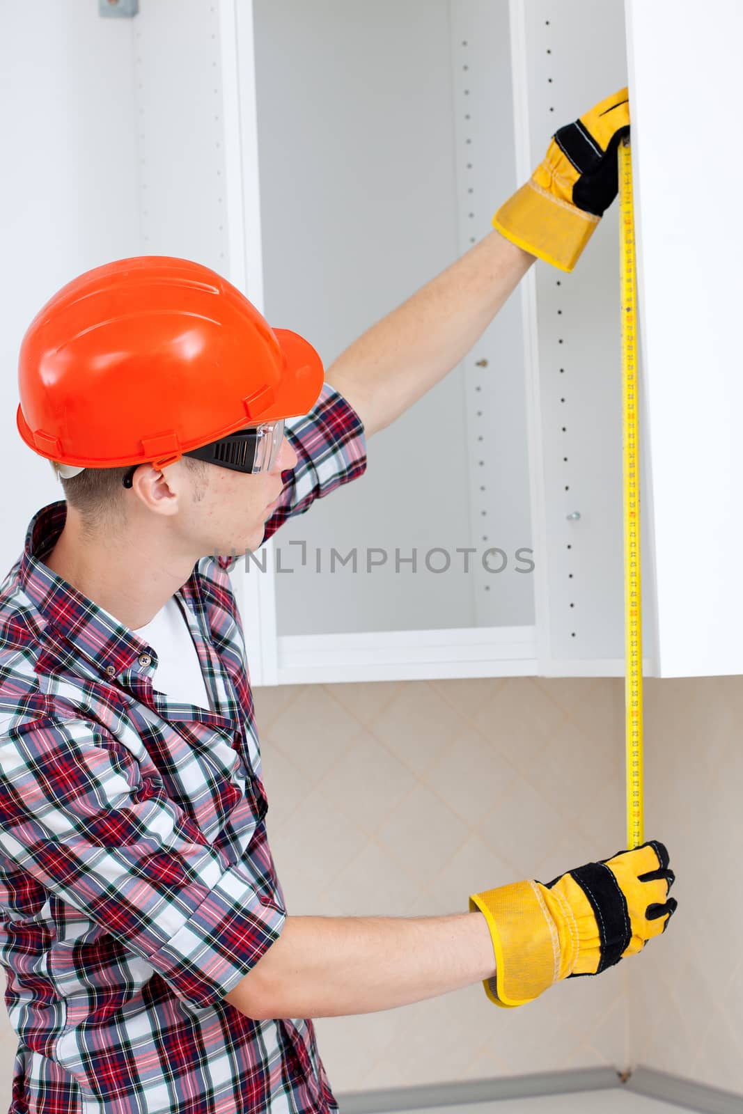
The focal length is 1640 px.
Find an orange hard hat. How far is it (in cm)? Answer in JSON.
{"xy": [154, 367], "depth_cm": 148.6}
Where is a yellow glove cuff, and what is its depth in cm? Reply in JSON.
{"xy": [535, 938], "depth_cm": 152.7}
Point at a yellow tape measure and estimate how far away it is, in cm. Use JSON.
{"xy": [631, 510], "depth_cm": 169.4}
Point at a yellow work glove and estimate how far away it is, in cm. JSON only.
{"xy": [574, 920], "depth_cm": 153.9}
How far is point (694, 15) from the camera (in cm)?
161.9
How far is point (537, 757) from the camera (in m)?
2.493
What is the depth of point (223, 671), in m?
1.687
